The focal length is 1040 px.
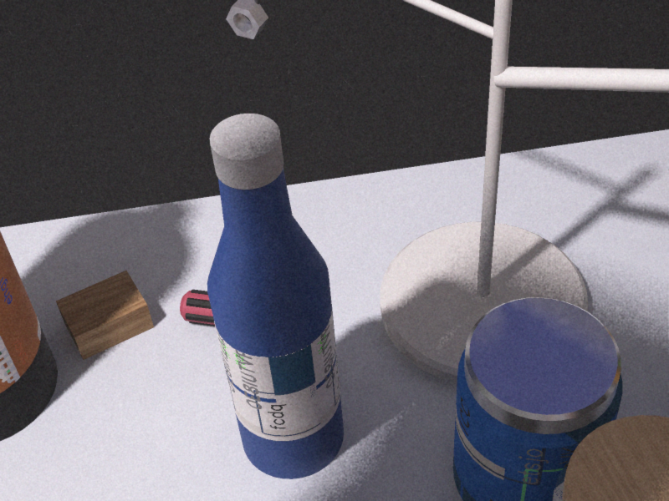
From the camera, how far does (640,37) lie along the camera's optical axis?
1.835 metres

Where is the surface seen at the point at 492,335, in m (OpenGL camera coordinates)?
(0.077, -0.042, -0.509)

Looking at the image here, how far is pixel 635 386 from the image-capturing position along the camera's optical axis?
24.39 inches

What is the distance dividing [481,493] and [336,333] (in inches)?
6.25

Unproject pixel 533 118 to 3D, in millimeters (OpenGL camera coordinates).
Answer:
(327, 217, -1705)

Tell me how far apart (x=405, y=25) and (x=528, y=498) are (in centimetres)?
147.9

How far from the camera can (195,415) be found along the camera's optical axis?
624 mm

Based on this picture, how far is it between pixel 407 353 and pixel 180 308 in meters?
0.148

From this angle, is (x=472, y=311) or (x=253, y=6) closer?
(x=253, y=6)

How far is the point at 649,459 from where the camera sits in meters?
0.459

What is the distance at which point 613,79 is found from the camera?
494mm

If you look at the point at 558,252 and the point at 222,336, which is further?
the point at 558,252

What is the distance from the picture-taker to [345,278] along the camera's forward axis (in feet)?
2.267

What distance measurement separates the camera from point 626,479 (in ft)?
1.486

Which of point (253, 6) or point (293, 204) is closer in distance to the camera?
point (253, 6)

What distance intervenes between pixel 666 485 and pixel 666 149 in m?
0.367

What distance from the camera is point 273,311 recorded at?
0.486 meters

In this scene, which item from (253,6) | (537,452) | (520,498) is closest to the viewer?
(537,452)

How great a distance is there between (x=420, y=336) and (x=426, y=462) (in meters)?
0.081

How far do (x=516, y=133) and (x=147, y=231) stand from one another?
1.057 meters

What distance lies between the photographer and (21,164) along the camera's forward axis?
170.2cm

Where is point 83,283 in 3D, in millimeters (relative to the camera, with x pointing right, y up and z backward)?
(-170, -22, -702)

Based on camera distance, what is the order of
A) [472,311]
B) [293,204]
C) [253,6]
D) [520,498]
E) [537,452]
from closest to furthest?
[537,452] → [520,498] → [253,6] → [472,311] → [293,204]
